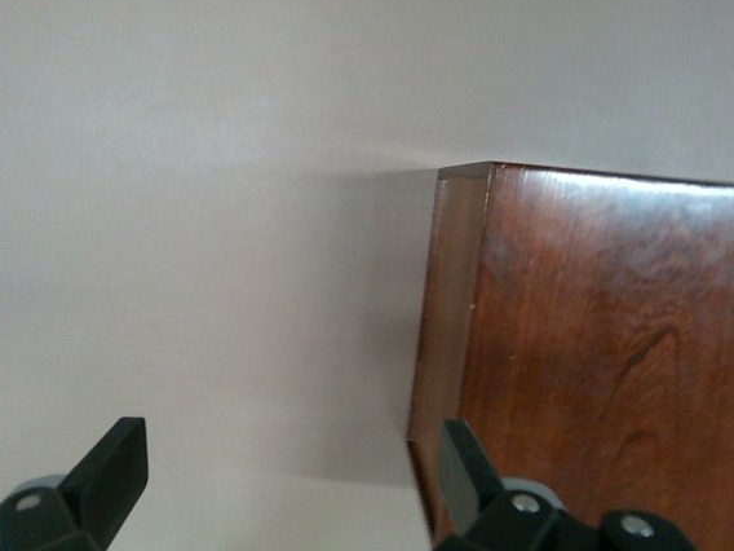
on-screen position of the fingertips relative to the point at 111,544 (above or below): above
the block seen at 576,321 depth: 39.4 cm
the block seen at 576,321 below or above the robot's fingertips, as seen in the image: above
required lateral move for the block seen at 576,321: right
